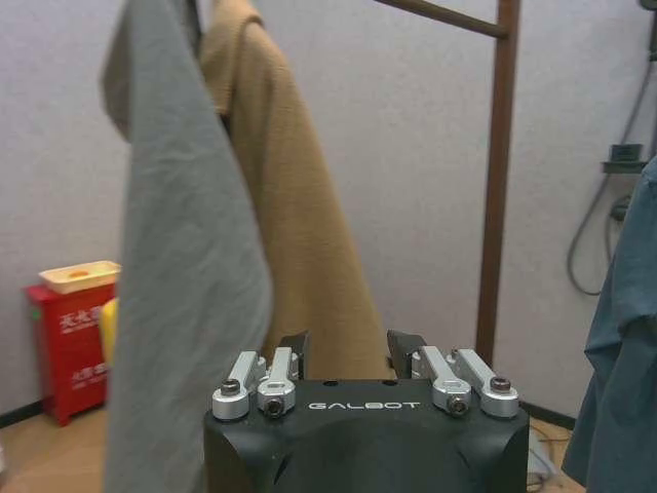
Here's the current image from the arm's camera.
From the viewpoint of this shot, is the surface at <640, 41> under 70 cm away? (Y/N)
N.
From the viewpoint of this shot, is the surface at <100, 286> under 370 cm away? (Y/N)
Y.
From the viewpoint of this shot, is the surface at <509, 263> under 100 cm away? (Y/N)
N.
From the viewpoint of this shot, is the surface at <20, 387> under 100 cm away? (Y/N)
N.
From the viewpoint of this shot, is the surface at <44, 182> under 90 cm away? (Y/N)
N.
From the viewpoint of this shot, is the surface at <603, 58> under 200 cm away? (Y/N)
Y.
